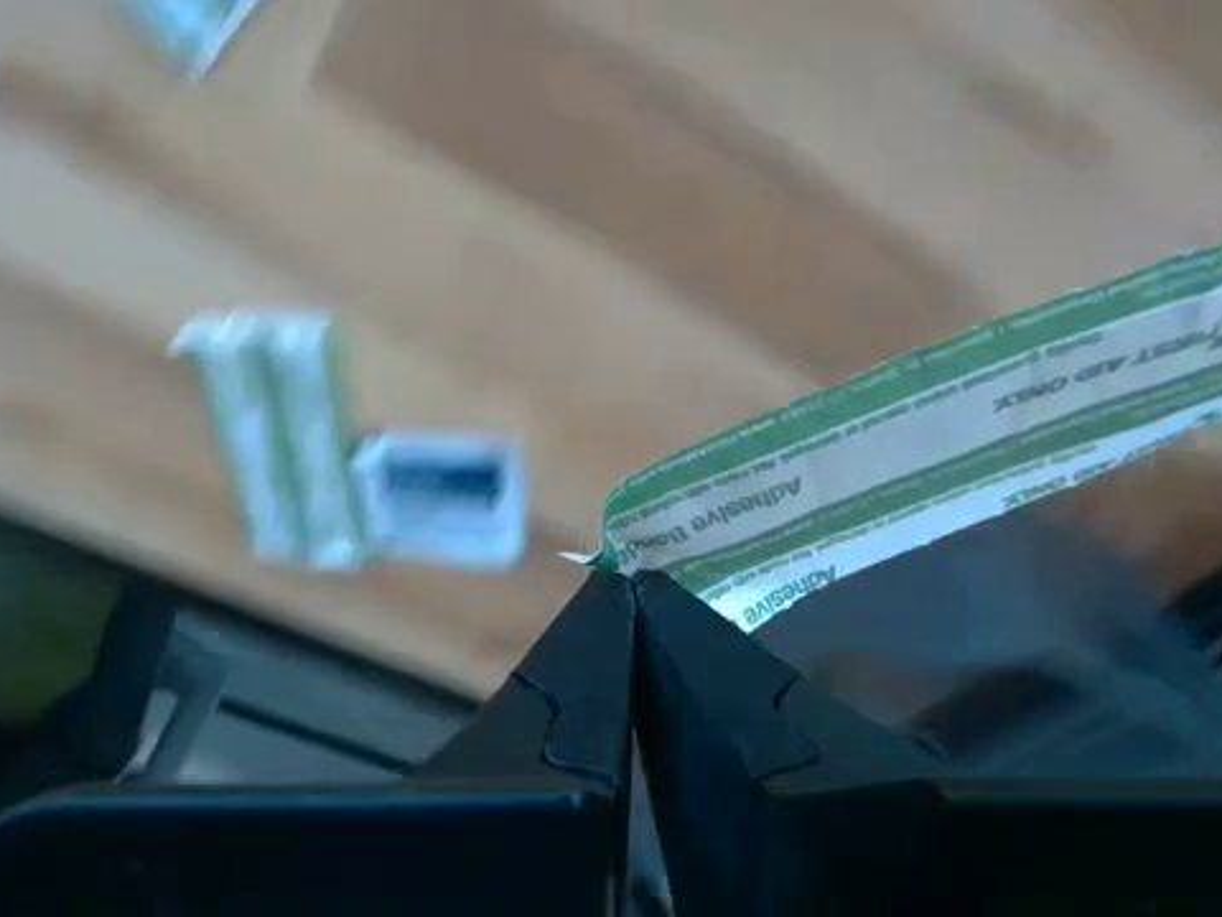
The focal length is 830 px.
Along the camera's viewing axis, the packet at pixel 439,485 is 27.8 centimetres out.
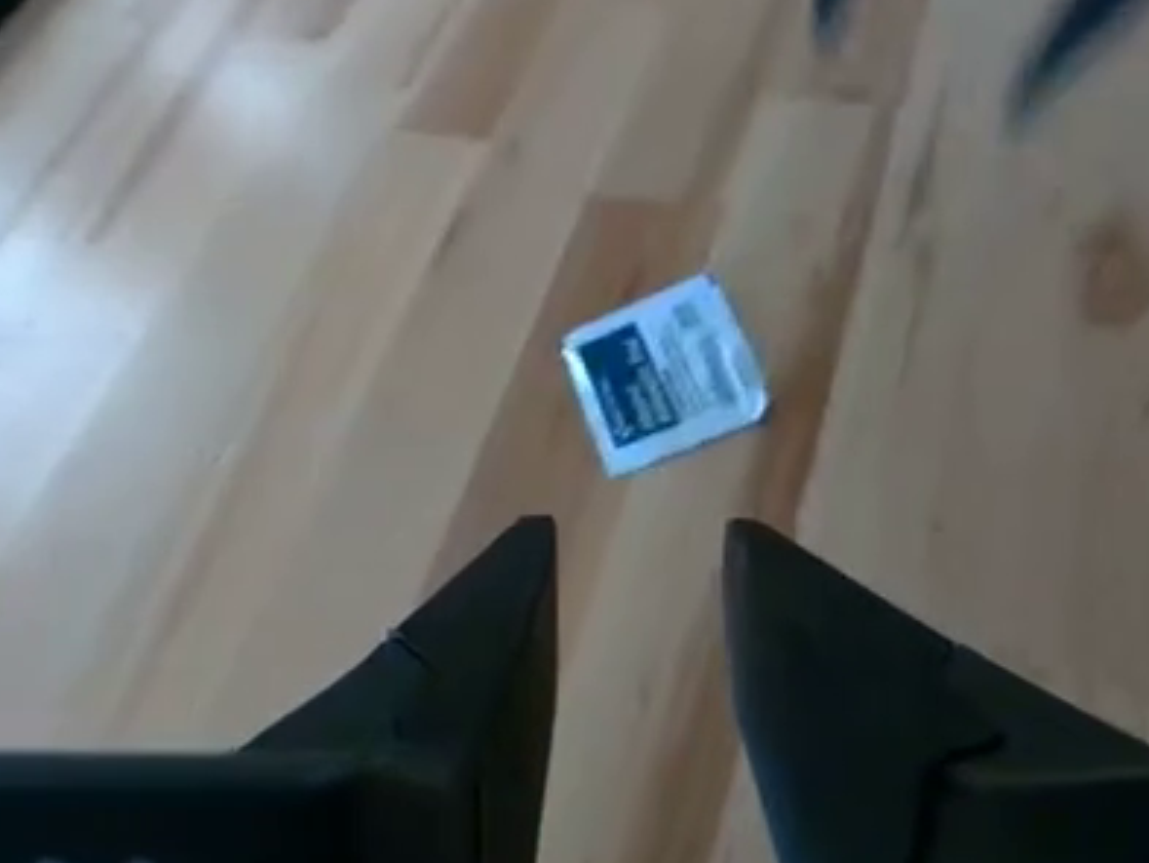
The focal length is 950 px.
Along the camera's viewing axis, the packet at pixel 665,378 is 26.3 centimetres out.
